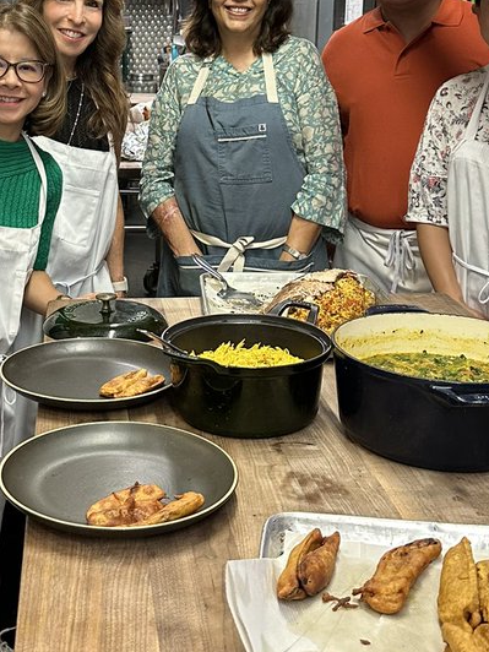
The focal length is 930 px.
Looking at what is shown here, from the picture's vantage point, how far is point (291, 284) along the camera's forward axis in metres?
2.10

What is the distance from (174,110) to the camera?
286cm

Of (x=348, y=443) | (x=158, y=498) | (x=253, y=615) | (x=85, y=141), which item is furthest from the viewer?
(x=85, y=141)

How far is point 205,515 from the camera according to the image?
1.27m

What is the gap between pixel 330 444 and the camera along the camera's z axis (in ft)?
5.32

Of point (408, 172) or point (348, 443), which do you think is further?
point (408, 172)

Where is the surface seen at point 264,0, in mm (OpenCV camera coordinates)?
(65, -1011, 2786)

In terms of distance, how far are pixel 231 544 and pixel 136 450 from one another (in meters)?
0.26

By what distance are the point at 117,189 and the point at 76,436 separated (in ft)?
3.96

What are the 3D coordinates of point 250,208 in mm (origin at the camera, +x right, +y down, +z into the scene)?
(19, -365, 2866)

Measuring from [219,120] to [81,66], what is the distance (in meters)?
0.48

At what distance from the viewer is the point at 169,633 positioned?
1120 mm

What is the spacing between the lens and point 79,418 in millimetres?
1655

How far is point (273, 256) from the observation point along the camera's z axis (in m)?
2.85

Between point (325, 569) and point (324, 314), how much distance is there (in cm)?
90

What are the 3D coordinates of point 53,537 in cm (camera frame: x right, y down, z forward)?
(-26, 28, 129)

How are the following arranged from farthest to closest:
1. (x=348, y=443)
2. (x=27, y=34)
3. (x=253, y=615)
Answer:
1. (x=27, y=34)
2. (x=348, y=443)
3. (x=253, y=615)

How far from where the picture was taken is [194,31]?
9.55 ft

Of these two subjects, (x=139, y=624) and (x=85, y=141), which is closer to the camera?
(x=139, y=624)

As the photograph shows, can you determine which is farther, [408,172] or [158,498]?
[408,172]

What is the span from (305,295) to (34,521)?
2.88 feet

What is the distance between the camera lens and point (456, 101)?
255cm

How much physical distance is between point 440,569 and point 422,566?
0.15 ft
